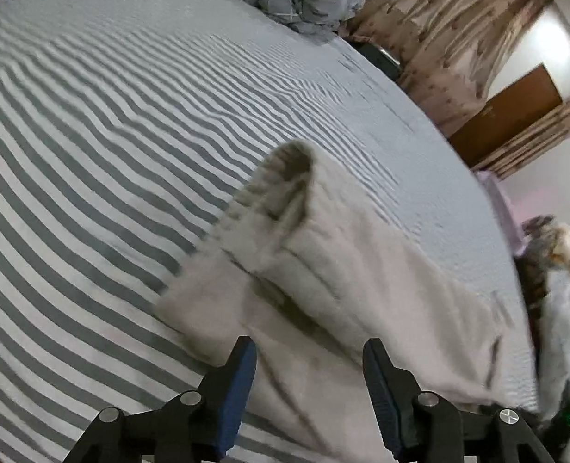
What's the as-the-crow-flies distance from the striped bed at (74,141) to the surface at (267,317)? Roughly is fine. 198 mm
What depth does the camera see the striped bed at (74,141) at? Roughly is fine. 168 mm
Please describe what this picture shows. A crumpled, light beige piece of fabric lies on a surface covered in grey and white stripes, with dark gripper fingers visible at the lower edge.
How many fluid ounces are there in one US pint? There are 16 US fluid ounces in one US pint.
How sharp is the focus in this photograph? The image is somewhat soft, with slight blurring throughout.
Based on this photo, what's the distance between the surface at (215,110) and the surface at (103,308)? Roughly is fine. 221 mm
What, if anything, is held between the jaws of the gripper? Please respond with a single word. Nothing
